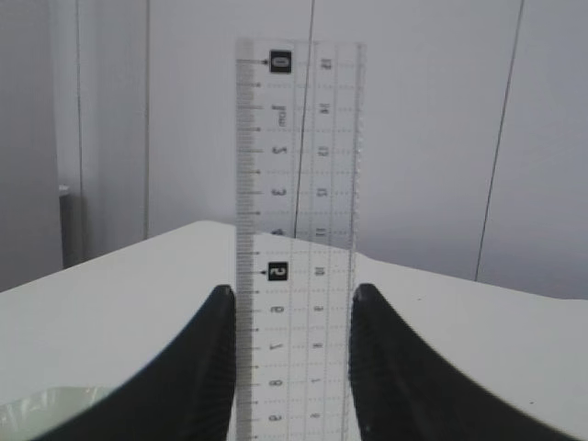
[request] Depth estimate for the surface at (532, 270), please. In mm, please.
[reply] approximately 916 mm
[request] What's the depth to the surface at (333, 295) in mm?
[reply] approximately 120 mm
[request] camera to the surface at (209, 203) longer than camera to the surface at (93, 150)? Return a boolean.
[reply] false
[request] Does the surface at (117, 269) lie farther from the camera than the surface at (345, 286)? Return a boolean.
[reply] true
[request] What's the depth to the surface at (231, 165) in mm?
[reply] approximately 1131 mm
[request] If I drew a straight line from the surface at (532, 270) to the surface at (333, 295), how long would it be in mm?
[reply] approximately 930 mm
